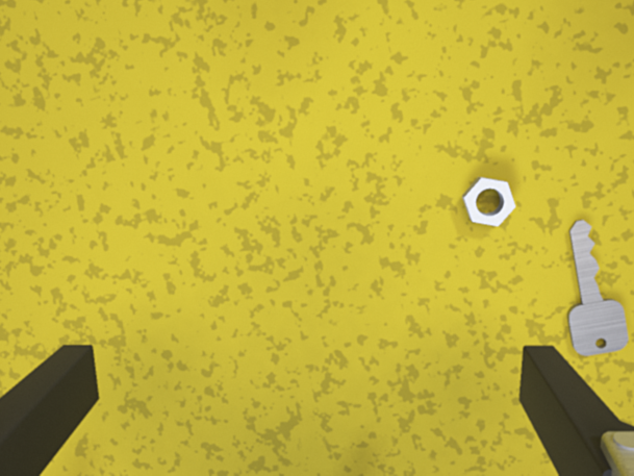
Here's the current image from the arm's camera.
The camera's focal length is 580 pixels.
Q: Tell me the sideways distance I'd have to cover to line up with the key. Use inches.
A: right by 4.0 inches
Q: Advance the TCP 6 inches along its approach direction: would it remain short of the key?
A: no
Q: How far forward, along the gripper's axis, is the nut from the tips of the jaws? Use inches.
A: 3.1 inches
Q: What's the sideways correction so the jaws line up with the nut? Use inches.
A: right by 2.6 inches
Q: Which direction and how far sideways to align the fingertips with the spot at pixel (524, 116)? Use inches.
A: right by 2.9 inches
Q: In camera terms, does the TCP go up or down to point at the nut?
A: up
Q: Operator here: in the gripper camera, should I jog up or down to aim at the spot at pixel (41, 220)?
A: up
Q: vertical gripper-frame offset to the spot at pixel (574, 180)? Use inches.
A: up by 1.3 inches
